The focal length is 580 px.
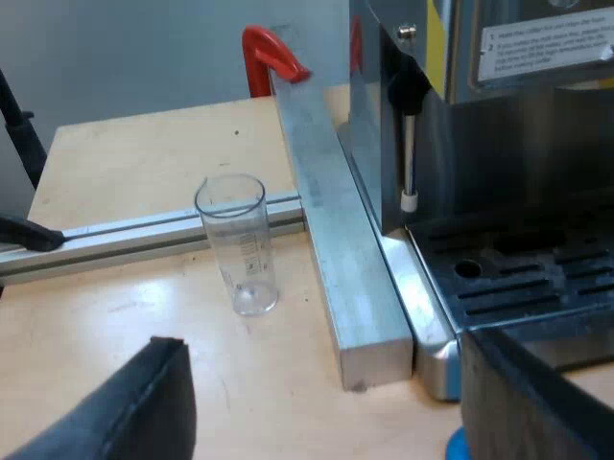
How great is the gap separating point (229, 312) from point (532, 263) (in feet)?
0.807

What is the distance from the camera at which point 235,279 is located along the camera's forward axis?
0.459m

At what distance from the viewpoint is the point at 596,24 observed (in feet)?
0.852

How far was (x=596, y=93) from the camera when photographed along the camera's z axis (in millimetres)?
422

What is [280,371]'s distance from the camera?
0.446m

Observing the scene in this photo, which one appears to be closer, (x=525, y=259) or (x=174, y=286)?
(x=525, y=259)

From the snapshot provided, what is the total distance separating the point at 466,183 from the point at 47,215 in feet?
1.436

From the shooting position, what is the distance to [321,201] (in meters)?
0.515

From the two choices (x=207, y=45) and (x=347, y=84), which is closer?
(x=347, y=84)

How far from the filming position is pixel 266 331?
47.7 cm

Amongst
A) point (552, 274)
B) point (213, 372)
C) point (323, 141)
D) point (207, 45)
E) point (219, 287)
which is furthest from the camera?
point (207, 45)

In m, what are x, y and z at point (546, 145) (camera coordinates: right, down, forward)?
(0.176, -0.075, 0.444)

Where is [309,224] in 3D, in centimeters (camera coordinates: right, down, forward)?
(-0.5, -1.7, 49.2)

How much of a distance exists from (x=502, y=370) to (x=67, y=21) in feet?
3.575

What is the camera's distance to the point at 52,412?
43.8 centimetres

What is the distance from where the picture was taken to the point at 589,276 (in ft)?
1.360

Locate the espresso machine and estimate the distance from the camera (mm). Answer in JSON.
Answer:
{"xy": [499, 144], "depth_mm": 436}

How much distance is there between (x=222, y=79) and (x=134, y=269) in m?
0.639
